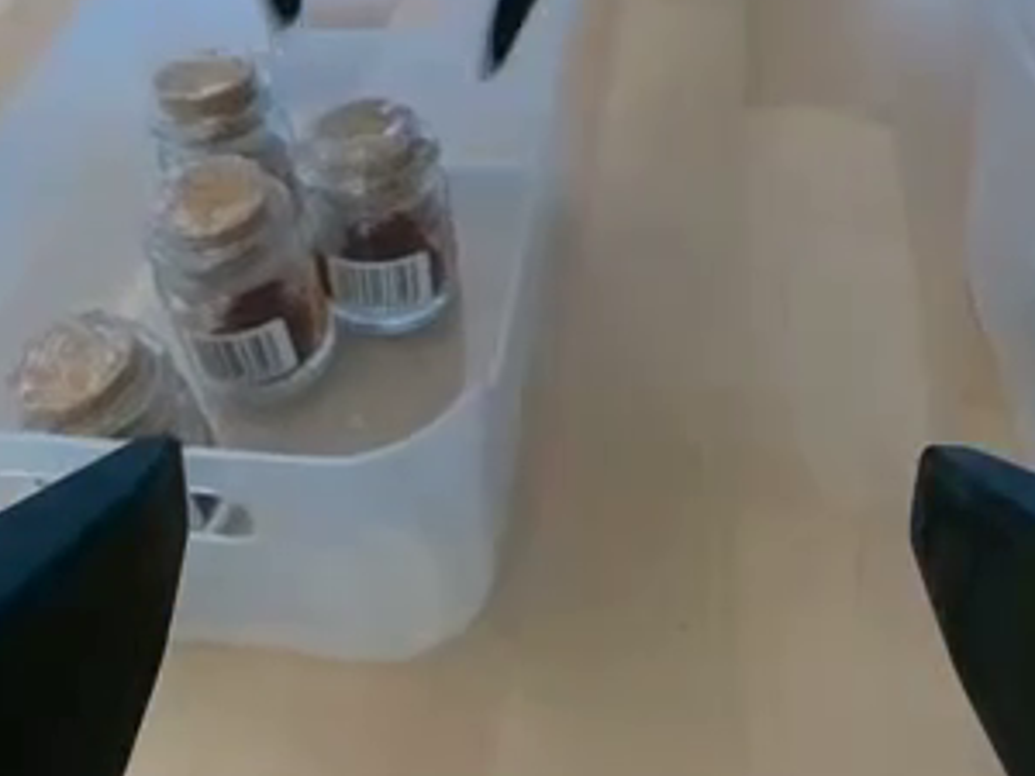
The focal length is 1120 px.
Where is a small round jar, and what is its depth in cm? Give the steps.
Position in the image: (101, 388)
Endpoints: (16, 369), (184, 380)
Size in the image = √((184 − 16)² + (380 − 369)²) = 168 px
Real size ≈ 3.6 cm
Depth = focal length × real size ÷ size in the image = 1120 × 3.6 ÷ 168 = 24.0 cm
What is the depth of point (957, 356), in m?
0.291
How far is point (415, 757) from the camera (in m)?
0.235
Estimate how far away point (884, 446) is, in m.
0.274
